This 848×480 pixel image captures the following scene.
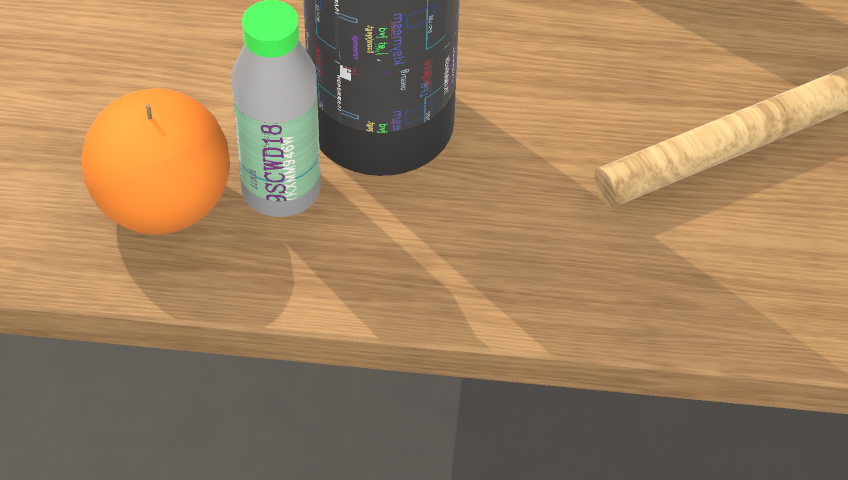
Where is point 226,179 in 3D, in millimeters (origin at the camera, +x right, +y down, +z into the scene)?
(-112, -34, 1167)

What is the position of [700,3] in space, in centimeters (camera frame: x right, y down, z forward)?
(17.6, -15.0, 130.4)

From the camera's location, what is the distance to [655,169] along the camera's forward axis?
1192mm

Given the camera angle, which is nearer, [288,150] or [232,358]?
[288,150]

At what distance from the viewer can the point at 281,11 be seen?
1.101 metres

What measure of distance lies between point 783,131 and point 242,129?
324 mm

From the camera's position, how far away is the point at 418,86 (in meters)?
1.160

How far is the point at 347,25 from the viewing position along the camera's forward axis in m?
1.118

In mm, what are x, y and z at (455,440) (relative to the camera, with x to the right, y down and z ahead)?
(29, 187, 1916)

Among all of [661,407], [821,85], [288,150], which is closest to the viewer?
[288,150]

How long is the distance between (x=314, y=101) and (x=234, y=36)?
0.162 meters

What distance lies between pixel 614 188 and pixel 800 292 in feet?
0.398

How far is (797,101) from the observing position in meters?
1.222

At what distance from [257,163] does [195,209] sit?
4.4cm

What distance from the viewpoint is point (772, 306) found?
1.163 m

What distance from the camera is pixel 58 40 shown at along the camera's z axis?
1.277 meters

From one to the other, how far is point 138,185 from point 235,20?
0.640 ft

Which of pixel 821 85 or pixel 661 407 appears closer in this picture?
pixel 821 85

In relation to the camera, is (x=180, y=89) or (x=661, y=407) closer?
(x=180, y=89)

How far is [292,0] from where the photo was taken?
130.1 centimetres

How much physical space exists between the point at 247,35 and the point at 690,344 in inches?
11.80

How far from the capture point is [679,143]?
120.1 centimetres

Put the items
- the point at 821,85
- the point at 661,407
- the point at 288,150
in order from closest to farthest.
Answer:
1. the point at 288,150
2. the point at 821,85
3. the point at 661,407
